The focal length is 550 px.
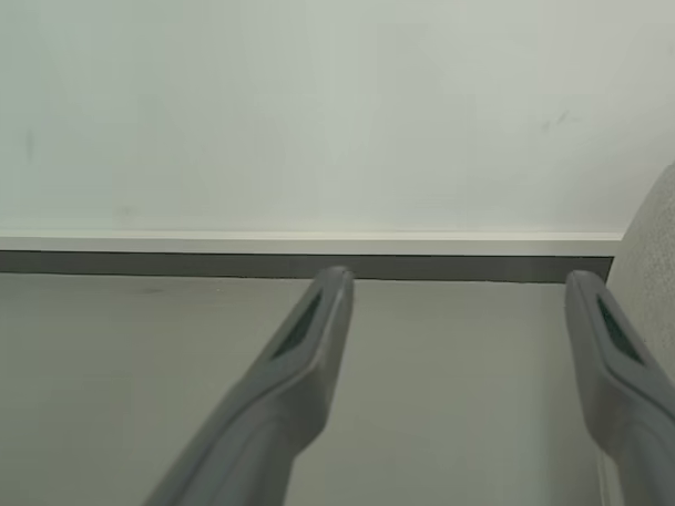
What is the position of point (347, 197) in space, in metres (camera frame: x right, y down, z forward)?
(0.012, -0.062, 0.624)

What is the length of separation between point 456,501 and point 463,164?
1.062 feet

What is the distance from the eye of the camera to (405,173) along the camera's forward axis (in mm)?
584

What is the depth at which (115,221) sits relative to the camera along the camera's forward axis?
0.740m

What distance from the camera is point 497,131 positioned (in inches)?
20.55

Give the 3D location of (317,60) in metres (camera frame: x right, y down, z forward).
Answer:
(-0.018, -0.183, 0.532)

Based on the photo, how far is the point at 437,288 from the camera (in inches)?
25.84

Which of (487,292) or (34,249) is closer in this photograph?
(487,292)

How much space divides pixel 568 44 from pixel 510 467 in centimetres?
38.1

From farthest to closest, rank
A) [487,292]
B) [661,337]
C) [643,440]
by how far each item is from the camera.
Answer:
[487,292], [661,337], [643,440]

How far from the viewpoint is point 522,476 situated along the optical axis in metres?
0.451

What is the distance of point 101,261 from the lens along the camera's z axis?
78.3 cm

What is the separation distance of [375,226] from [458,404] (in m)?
0.227

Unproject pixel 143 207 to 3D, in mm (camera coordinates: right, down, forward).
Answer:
(-223, -54, 711)

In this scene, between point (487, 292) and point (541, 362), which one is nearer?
point (541, 362)

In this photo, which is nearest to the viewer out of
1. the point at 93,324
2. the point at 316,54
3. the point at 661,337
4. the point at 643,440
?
the point at 643,440

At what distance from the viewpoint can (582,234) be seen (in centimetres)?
56.9

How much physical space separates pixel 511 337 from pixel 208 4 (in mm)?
441

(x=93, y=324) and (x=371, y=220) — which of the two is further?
(x=93, y=324)

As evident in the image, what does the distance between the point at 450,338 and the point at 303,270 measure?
0.694 ft

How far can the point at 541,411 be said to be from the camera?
49.6cm

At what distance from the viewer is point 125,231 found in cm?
74.3

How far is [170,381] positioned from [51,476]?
0.423 ft
